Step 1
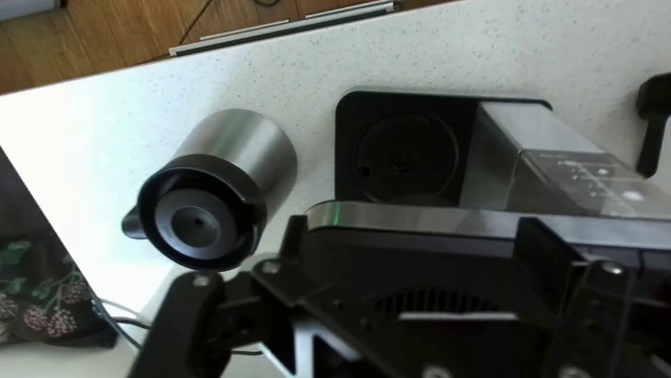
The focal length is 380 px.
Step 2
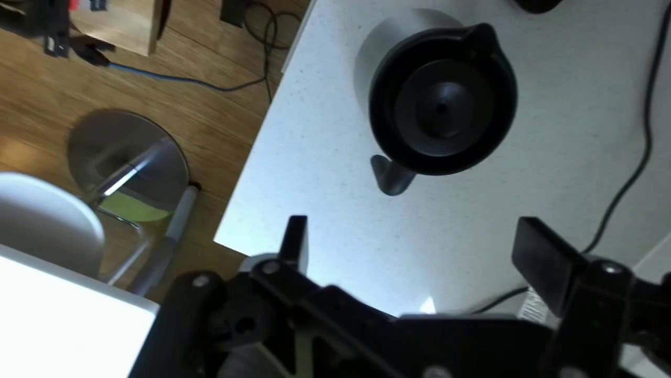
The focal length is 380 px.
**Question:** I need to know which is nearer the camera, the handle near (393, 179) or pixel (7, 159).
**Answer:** the handle near (393, 179)

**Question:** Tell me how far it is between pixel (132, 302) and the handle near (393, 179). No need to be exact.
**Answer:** about 609 mm

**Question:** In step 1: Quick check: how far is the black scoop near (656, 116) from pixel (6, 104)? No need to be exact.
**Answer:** about 858 mm

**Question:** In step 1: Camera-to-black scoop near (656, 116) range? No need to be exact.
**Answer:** about 458 mm

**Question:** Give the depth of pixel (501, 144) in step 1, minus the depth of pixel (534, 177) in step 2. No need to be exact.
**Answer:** -194 mm

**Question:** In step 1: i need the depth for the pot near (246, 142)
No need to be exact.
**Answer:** about 446 mm

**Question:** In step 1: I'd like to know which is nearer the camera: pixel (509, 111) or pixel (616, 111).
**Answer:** pixel (509, 111)

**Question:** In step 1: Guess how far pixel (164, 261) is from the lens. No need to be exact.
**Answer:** about 665 mm

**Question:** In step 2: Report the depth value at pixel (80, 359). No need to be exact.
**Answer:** about 789 mm

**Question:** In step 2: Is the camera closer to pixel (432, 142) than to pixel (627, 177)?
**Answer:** yes

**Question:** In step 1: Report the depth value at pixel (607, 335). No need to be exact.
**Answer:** about 82 mm

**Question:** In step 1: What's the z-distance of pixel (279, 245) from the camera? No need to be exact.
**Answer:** about 626 mm

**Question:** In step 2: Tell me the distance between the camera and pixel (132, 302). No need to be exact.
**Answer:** about 733 mm

